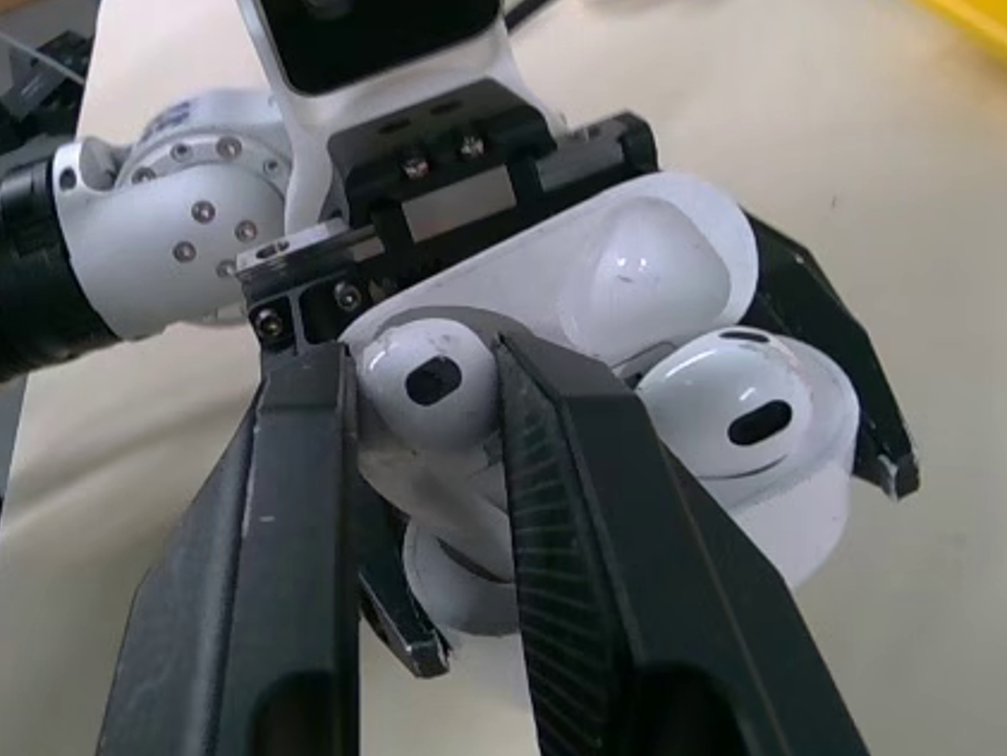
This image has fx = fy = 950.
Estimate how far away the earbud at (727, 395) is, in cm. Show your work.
Actual size ≈ 1.7 cm
Edges: (694, 339), (770, 466)
Apparent size = √((770 − 694)² + (466 − 339)²) = 148 px
Distance = focal length × actual size / apparent size = 950 × 1.7 / 148 = 10.9 cm
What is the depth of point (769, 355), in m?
0.103
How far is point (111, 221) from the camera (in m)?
0.237
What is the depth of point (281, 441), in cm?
7.4
